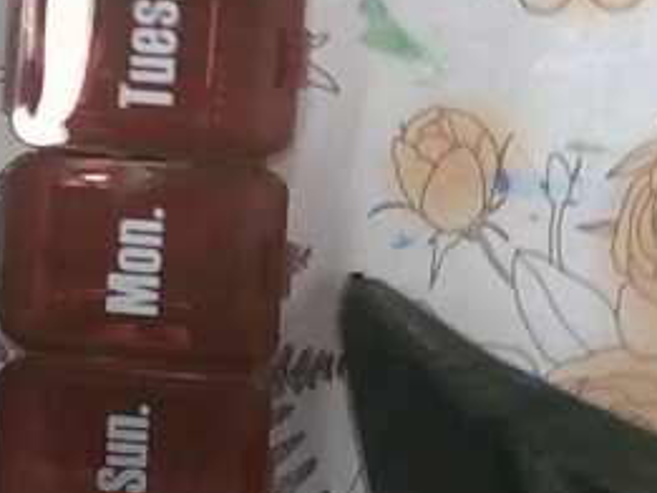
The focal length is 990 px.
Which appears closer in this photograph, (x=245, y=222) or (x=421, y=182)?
(x=245, y=222)

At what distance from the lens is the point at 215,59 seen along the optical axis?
0.131 metres

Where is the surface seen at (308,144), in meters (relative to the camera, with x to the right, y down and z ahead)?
(-0.003, -0.016, 0.155)

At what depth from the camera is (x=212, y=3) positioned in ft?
0.424

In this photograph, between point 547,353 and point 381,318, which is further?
point 547,353

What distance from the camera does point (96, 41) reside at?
0.127 metres

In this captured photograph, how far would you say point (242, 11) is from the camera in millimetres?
131

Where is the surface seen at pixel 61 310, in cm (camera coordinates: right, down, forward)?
(-3.6, 0.9, 13.1)

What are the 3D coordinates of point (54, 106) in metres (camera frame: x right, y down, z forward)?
(-0.037, -0.019, 0.128)

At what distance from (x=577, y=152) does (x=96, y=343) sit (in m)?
0.079

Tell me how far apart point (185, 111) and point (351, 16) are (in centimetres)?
3.6

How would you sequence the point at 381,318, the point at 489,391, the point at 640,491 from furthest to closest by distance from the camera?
the point at 381,318 > the point at 489,391 > the point at 640,491

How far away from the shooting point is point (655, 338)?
0.165 metres

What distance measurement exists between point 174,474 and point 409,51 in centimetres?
7.2

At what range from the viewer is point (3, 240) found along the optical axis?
131mm

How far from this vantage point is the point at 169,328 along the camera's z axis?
135 millimetres

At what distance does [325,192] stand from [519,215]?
0.030 metres

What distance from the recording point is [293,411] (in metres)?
0.161

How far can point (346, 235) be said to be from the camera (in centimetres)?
15.7

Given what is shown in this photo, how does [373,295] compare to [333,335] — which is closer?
[373,295]

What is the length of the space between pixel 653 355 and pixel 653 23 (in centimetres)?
5.1

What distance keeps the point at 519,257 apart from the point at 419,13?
0.041 metres

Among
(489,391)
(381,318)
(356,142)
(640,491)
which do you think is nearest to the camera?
(640,491)
